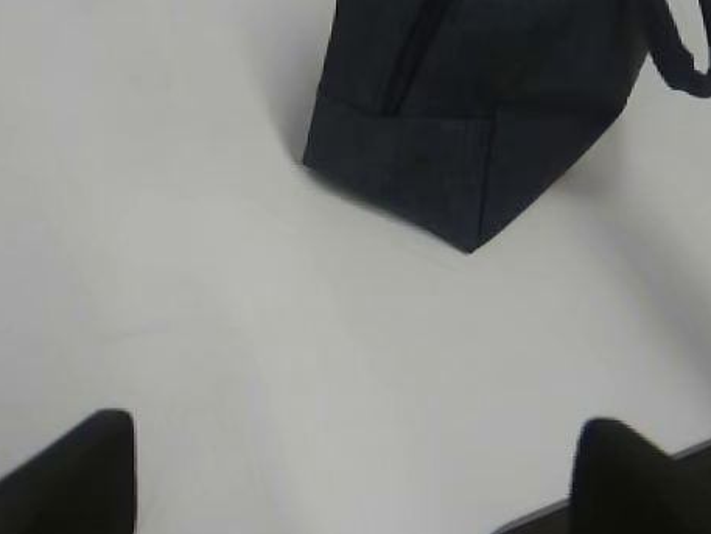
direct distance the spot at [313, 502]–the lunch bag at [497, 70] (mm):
198
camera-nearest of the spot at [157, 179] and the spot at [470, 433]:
spot at [470, 433]
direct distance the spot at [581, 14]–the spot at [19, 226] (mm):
293
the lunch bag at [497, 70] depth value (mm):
326
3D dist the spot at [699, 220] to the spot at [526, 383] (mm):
142
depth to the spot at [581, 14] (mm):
308
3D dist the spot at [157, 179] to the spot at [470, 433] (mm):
215
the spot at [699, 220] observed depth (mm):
416
